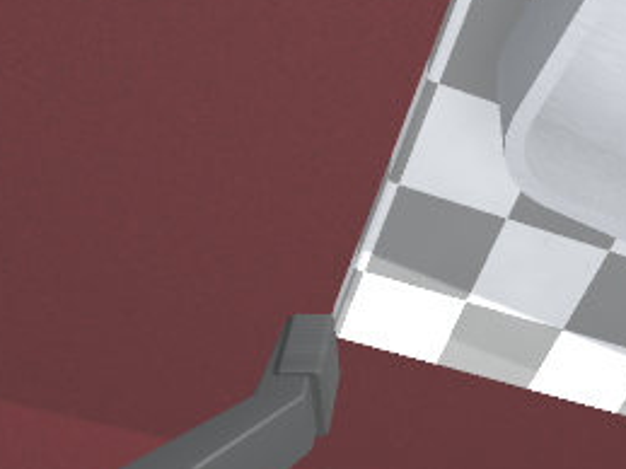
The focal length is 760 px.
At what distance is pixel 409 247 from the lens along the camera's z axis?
0.407 m

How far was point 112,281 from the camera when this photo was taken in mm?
1715

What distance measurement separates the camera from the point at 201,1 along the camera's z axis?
1.322m

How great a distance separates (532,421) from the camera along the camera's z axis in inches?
70.23

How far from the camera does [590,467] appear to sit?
1848mm

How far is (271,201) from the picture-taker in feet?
5.038

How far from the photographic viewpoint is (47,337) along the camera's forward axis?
1.835m

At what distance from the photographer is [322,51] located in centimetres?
133.6

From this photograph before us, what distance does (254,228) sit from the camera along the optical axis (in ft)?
5.181
